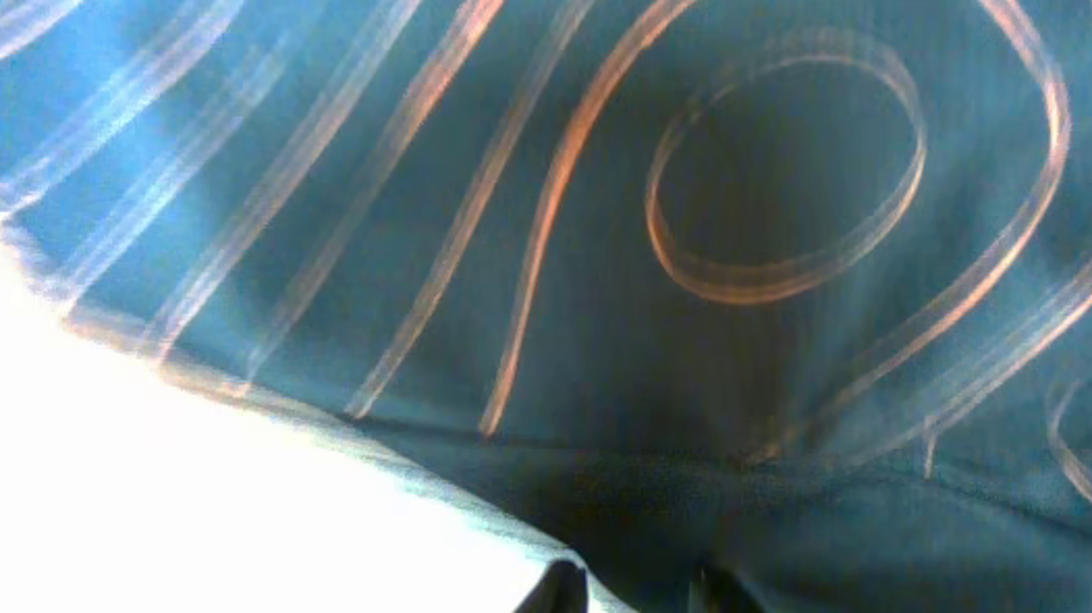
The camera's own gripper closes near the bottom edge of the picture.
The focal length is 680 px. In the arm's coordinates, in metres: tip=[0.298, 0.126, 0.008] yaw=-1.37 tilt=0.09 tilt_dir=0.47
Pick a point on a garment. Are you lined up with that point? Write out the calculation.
Garment: at (792, 273)
Where the gripper would land: (636, 552)
Gap right in the picture ≈ 0.021 m
Gap up in the picture ≈ 0.045 m
Picture right, in the arm's axes = (cos(yaw), sin(yaw)) = (cos(-1.37), sin(-1.37)) = (0.199, -0.980)
Picture up, in the arm's axes = (-sin(yaw), cos(yaw)) = (0.980, 0.199)
Move = gap right * picture right + gap up * picture up = 0.021 * (0.199, -0.980) + 0.045 * (0.980, 0.199) = (0.048, -0.012) m
Target = tip + move = (0.298, 0.126) + (0.048, -0.012) = (0.346, 0.114) m
Length of the move = sqrt(0.048^2 + (-0.012)^2) = 0.049 m
Lined up (within 0.02 m)? 0.049 >= 0.02, so no
